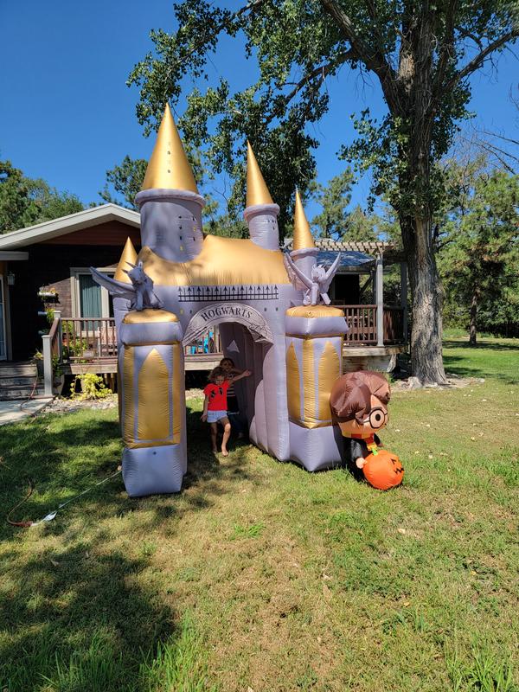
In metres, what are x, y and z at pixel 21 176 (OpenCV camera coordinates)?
(-15.53, -11.02, 26.19)

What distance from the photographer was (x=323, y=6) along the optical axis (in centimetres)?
986

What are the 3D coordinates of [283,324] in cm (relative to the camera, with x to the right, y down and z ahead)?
(32, -28, 534)

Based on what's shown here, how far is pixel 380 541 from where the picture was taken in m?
3.50

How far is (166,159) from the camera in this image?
4.93 m

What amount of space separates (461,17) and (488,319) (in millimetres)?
24090

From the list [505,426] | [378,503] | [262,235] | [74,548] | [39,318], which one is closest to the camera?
[74,548]

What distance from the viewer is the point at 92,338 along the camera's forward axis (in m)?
10.7

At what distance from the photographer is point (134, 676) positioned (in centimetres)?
217

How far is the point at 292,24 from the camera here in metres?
10.1

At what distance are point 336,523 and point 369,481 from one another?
89 cm

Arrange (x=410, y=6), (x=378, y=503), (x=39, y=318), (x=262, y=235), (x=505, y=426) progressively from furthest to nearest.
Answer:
1. (x=39, y=318)
2. (x=410, y=6)
3. (x=505, y=426)
4. (x=262, y=235)
5. (x=378, y=503)

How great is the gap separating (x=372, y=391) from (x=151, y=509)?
2665 millimetres

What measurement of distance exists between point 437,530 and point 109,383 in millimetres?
9660

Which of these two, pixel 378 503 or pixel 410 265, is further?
pixel 410 265

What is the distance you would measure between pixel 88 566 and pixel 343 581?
1988 mm

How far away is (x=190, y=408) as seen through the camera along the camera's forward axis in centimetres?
886

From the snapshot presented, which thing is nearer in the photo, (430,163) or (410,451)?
(410,451)

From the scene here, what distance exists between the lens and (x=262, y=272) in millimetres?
5258

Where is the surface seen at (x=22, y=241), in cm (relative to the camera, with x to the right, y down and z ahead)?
(-688, -302, 1164)

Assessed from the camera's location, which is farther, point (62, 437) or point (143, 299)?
point (62, 437)

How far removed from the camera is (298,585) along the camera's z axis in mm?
2963

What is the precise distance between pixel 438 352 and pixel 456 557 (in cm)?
885
